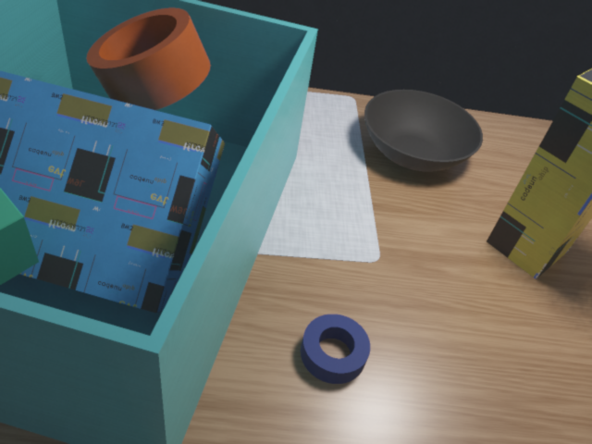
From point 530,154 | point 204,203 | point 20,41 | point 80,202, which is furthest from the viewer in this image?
point 530,154

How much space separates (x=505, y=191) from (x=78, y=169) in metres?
0.51

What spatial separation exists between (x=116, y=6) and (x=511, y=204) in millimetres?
474

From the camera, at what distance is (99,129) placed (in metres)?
0.46

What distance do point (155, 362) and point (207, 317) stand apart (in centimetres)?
10.0

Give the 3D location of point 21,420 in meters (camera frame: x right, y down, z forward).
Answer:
(-0.202, 0.146, 0.407)

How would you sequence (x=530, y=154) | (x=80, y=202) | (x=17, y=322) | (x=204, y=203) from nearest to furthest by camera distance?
(x=17, y=322), (x=80, y=202), (x=204, y=203), (x=530, y=154)

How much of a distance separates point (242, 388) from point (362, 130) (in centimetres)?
41.2

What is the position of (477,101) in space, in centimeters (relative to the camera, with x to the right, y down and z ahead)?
(68.0, -45.2, 207.0)

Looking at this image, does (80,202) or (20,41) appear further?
(20,41)

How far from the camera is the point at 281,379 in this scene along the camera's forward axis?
0.48 meters

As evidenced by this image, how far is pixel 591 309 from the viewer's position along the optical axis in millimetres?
579

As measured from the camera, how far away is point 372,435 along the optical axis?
453 millimetres

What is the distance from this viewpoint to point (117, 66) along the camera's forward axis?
468 millimetres

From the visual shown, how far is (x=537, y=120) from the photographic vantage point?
2.719ft

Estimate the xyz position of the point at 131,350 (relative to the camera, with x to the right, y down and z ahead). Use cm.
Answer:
(-8.7, 6.8, 29.4)

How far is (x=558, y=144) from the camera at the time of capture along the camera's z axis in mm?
517

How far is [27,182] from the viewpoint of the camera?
463mm

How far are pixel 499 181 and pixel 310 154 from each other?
247 millimetres

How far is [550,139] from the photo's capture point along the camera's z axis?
52.1cm

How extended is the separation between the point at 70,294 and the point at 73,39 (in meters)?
0.31
